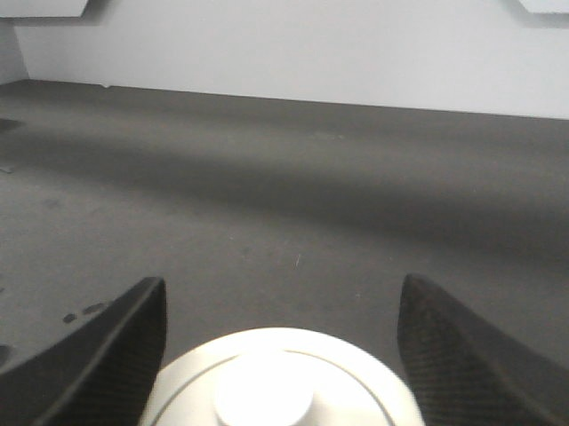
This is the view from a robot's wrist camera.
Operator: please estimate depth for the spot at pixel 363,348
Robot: About 9.5in from the camera.
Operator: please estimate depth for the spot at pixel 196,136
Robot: About 23.1in from the camera.
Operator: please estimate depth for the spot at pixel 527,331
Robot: About 9.9in from the camera.
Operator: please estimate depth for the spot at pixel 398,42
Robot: About 24.5in from the camera.
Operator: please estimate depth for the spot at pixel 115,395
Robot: About 3.3in from the camera.
